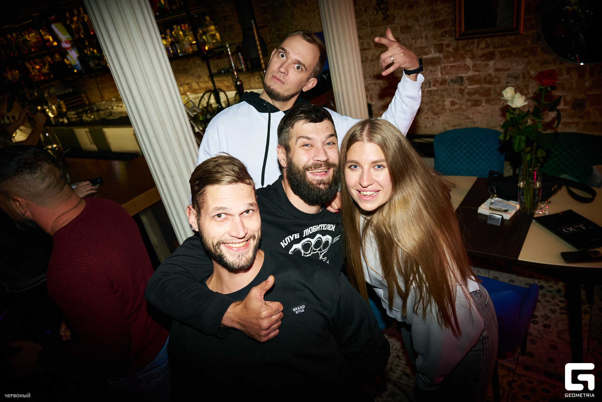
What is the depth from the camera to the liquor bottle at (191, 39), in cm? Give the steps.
Opposite edges: (185, 24), (195, 51)
Real span parallel to the image plane ~ 32.2 cm
Apparent span = sqrt((195 - 185)**2 + (51 - 24)**2) = 29 px
Focal length ~ 400 px
Depth = focal length * real span / apparent span = 400 * 32.2 / 29 = 444.1 cm
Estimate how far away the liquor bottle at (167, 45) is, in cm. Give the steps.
Opposite edges: (163, 34), (171, 57)
Real span parallel to the image plane ~ 28.2 cm
Apparent span = sqrt((171 - 163)**2 + (57 - 34)**2) = 24 px
Depth = focal length * real span / apparent span = 400 * 28.2 / 24 = 470.0 cm
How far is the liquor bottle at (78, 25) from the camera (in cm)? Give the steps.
Opposite edges: (73, 9), (83, 37)
Real span parallel to the image plane ~ 40.8 cm
Apparent span = sqrt((83 - 73)**2 + (37 - 9)**2) = 30 px
Depth = focal length * real span / apparent span = 400 * 40.8 / 30 = 544.0 cm
